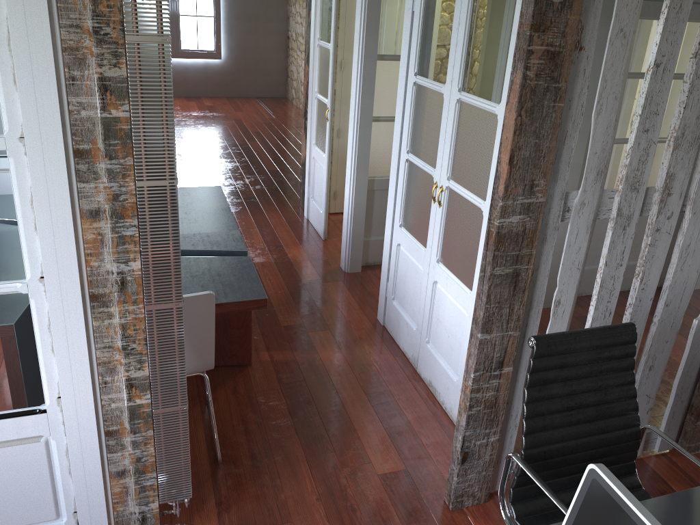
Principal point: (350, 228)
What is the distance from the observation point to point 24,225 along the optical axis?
170 centimetres

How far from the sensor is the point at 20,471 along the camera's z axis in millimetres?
1997

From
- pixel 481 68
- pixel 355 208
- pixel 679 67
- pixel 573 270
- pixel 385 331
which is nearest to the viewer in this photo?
pixel 573 270

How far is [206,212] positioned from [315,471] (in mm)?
1781

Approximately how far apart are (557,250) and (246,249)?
7.07ft

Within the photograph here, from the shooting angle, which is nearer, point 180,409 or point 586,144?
point 180,409

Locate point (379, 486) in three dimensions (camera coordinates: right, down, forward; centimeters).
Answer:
(13, 114, 268)

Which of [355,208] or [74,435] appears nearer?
[74,435]

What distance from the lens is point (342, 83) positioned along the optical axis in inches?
211

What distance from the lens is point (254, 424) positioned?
3.00 meters

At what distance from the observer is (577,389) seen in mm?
2048

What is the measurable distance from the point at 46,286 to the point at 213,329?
30.9 inches

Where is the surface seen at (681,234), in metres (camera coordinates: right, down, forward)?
(1.35, 0.03, 2.46)

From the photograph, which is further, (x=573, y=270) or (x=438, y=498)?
(x=438, y=498)

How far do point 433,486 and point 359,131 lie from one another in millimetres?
2414

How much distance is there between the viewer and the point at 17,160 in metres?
1.63

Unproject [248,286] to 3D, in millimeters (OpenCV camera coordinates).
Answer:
(-492, 282, 2936)

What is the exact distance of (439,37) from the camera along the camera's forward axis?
3.01 meters

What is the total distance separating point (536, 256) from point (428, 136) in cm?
115

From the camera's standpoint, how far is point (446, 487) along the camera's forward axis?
8.53 ft

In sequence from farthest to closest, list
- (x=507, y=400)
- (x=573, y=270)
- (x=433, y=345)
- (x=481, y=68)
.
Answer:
(x=433, y=345) > (x=481, y=68) > (x=507, y=400) > (x=573, y=270)

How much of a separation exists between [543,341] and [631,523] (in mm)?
912

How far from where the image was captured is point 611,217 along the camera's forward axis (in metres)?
2.31
